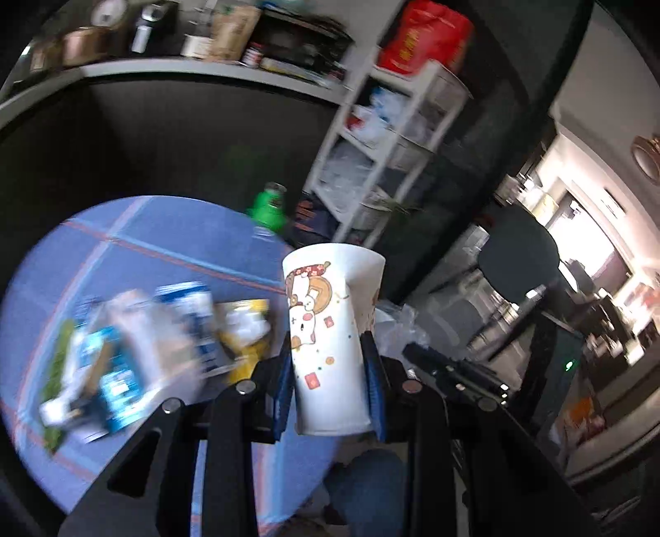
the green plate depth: no green plate visible
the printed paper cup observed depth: 10.2 cm
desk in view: Y
